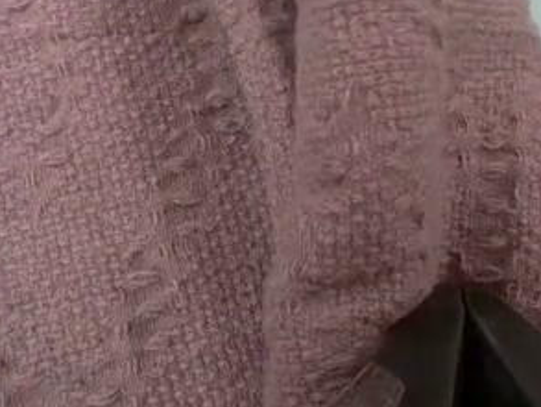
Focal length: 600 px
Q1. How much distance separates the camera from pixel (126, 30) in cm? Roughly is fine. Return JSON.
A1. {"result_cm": 15}

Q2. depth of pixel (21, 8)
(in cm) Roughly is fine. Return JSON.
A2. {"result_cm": 16}

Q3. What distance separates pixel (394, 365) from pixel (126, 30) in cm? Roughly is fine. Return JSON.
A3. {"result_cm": 11}

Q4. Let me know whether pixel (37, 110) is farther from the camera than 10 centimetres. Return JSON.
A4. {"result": true}

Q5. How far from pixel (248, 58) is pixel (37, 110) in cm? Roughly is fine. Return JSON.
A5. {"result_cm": 5}

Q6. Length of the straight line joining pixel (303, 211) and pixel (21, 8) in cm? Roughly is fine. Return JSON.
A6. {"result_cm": 10}

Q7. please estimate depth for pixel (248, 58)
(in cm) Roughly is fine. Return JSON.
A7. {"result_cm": 14}

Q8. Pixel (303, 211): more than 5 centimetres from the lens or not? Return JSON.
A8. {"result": true}

